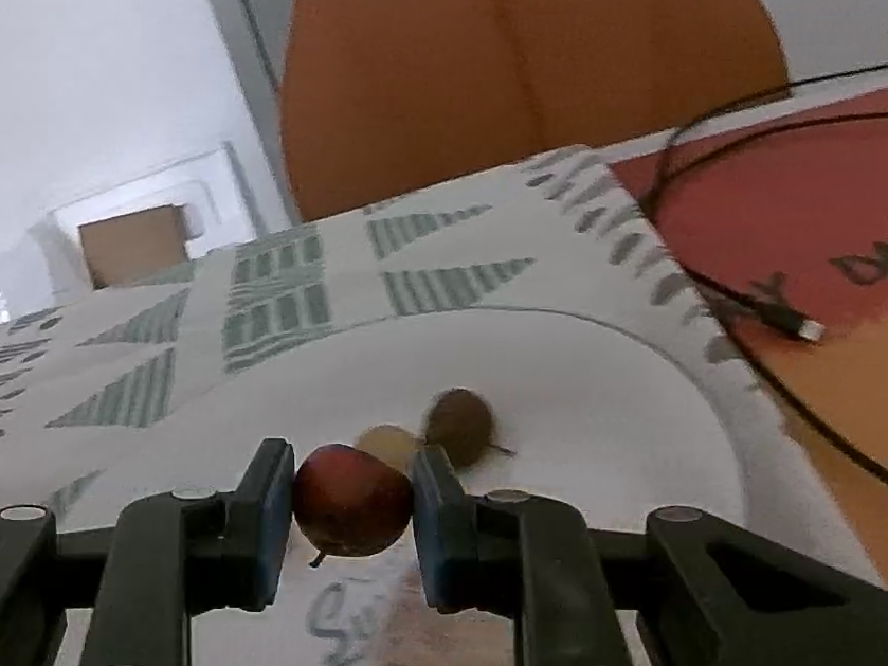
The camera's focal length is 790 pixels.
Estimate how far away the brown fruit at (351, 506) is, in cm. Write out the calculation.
True span ≈ 1.7 cm
Opposite edges: (351, 448), (351, 556)
Span in the image = 556 - 448 = 108 px
Depth = focal length · true span / span in the image = 790 · 1.7 / 108 = 12.4 cm
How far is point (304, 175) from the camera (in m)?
0.675
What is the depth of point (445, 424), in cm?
25.0
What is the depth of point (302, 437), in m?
0.277
